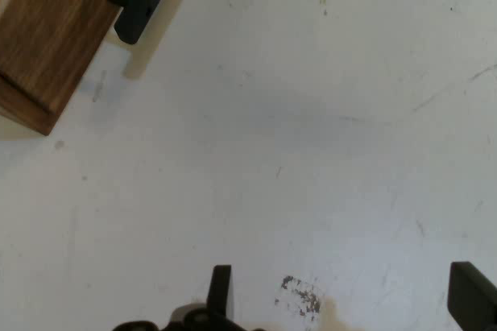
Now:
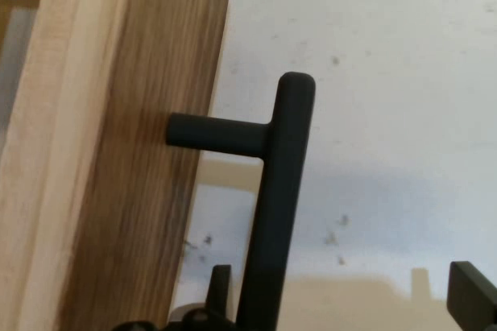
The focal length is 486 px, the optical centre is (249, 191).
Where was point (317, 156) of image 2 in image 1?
out of view
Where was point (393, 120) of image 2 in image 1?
out of view
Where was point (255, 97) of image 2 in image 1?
out of view
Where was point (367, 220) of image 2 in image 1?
out of view
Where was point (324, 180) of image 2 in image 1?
out of view
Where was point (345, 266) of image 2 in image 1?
[326, 16]
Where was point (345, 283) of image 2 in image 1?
[324, 24]
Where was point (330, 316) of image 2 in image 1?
[310, 39]
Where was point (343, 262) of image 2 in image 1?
[326, 14]
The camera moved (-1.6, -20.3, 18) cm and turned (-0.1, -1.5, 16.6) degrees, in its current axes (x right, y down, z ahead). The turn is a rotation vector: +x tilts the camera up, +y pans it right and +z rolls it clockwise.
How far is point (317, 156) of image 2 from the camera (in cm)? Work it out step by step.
In image 1: out of view, so can't triangulate
Depth ≈ 25.2 cm
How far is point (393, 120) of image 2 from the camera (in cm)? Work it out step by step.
In image 1: out of view, so can't triangulate
Depth ≈ 24.9 cm
